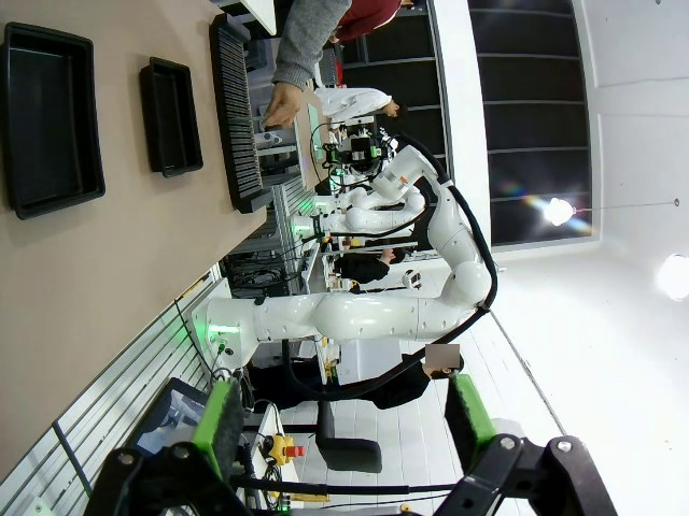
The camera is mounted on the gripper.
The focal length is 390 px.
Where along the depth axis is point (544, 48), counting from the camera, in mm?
Depth: 4252 millimetres.
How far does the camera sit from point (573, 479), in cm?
Roughly 7.6 centimetres from the viewpoint.
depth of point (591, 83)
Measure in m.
I'd estimate 4.187 metres.
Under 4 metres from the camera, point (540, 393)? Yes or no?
Yes
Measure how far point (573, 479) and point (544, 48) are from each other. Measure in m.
That's roughly 5.797 metres.
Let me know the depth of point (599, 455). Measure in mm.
Roughly 2037 millimetres from the viewpoint.
